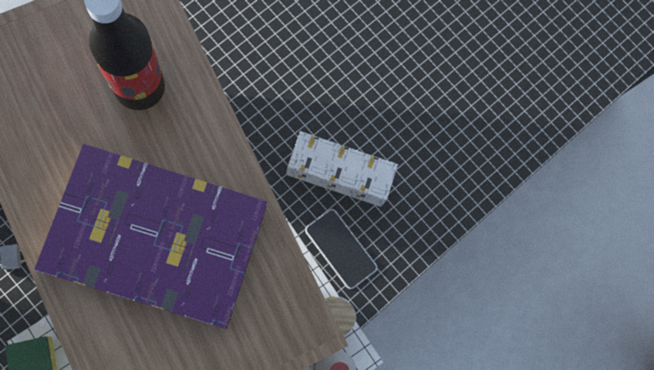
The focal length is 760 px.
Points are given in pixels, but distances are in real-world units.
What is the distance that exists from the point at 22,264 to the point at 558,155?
1621 mm

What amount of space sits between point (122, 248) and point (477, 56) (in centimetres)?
92.8

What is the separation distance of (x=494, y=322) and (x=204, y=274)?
1551 millimetres

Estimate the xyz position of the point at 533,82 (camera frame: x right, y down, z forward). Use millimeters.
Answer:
(414, -207, 1517)

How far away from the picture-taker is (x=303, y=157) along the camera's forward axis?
1.369 m

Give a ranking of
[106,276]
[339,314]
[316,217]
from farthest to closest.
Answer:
1. [316,217]
2. [339,314]
3. [106,276]

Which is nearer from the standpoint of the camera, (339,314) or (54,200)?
(54,200)

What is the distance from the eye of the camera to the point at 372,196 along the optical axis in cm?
137.3

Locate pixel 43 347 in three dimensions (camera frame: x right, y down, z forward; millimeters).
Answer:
(-483, 276, 1288)

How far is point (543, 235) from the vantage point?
2283 mm

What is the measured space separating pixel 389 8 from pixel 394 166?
13.75 inches

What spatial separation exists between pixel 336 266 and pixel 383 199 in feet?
0.501

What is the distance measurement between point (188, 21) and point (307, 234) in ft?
1.923

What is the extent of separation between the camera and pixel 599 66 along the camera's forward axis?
1539mm

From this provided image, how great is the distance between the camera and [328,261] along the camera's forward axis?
1395mm

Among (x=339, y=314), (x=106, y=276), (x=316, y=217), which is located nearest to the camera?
(x=106, y=276)

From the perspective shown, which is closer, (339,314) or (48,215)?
(48,215)

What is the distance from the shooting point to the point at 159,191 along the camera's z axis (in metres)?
0.841

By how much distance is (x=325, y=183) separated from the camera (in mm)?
1391

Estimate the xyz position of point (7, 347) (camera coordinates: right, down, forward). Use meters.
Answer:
(-0.542, 0.275, 1.282)

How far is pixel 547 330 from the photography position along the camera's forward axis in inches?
87.60

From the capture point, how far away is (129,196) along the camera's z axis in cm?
83.7

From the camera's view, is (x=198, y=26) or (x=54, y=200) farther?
(x=198, y=26)
